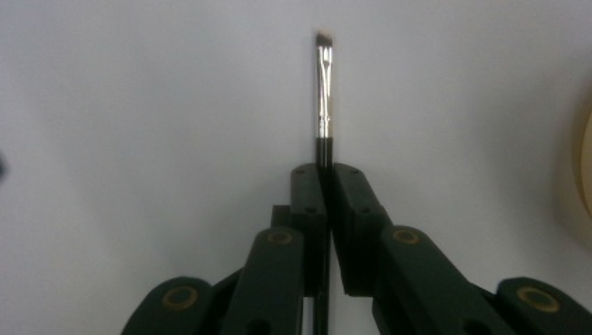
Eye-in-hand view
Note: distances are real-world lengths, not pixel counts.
(1) So how far is the point at (508, 254) from the point at (534, 258)?
Solution: 0.010 m
(2) camera to the point at (508, 254) distance pls
Solution: 0.119 m
(3) Distance from the point at (454, 168) to the point at (57, 152)?
Solution: 0.148 m
(4) Measure the straight-line distance from the point at (448, 176) to the point at (527, 152).
Solution: 0.031 m
(5) From the camera, how far is the point at (57, 152)?
Solution: 0.111 m
(6) Can you tell if the point at (455, 55) is more than 0.3 m away from the camera?
Solution: nope
